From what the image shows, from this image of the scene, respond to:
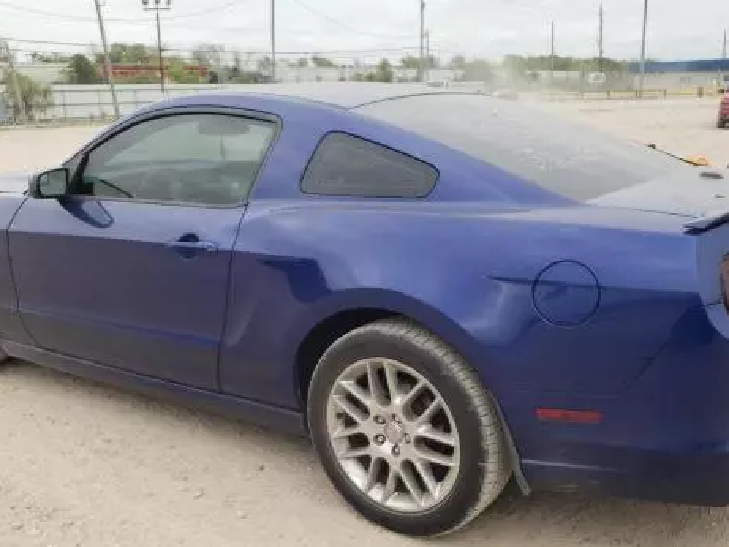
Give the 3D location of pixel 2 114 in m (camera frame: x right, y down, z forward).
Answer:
(-16.28, -7.14, 39.08)

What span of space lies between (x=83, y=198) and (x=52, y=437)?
1.04 metres

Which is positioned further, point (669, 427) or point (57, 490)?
point (57, 490)

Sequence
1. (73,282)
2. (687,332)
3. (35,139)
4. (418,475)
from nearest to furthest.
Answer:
(687,332) → (418,475) → (73,282) → (35,139)

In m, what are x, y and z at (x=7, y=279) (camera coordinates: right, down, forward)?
(-1.67, 0.03, 4.04)

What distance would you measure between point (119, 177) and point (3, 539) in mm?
1558

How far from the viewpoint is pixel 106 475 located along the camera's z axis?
11.0 ft

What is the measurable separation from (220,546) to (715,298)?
5.68ft

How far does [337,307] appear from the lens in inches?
111

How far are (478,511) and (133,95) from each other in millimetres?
52320

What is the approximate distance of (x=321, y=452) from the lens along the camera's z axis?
2999 mm

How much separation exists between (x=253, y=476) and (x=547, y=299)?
1499 mm

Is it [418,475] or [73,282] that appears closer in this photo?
[418,475]

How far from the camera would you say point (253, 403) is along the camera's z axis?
321cm

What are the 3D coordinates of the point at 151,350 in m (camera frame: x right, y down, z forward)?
(-0.86, 0.31, 3.46)

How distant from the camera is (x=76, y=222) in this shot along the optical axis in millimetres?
3695

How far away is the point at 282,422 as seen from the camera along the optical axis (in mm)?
3167

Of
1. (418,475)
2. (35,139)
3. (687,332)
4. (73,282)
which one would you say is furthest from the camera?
(35,139)

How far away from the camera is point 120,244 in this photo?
347 centimetres

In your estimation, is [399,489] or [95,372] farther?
[95,372]

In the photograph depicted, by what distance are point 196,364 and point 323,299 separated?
0.73 meters

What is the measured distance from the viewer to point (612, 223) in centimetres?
244

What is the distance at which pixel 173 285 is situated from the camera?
10.9 feet
